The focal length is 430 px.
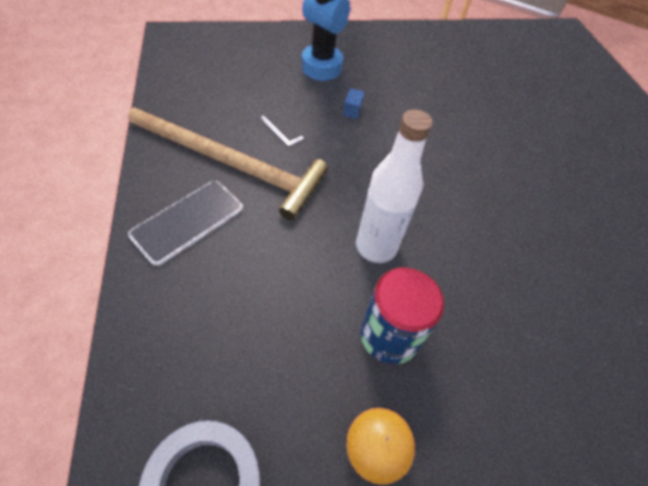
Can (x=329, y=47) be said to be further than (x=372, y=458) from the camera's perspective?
Yes

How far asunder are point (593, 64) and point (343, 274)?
0.794 m

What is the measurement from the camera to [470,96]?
0.832 m

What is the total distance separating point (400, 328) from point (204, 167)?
414 mm

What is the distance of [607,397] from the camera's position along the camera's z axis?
525 millimetres

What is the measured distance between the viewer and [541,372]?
536 millimetres

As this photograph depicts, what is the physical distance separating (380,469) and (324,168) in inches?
16.40

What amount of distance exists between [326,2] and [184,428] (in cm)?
66.7

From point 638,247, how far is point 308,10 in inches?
25.86

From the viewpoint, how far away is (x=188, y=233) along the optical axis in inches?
23.46

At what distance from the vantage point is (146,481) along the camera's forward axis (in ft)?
1.381

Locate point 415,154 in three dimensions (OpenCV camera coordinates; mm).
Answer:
(97, -94, 450)

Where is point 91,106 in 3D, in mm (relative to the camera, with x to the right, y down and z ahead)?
(-959, -561, 1731)

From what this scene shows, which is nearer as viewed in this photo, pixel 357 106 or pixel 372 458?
pixel 372 458

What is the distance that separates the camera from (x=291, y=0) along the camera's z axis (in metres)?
2.326

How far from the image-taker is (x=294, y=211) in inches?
24.22

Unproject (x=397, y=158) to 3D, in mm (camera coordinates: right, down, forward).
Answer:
(79, -91, 461)

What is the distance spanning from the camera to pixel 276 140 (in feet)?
2.370

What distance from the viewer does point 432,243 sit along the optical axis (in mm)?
629

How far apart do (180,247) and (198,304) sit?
0.285 ft
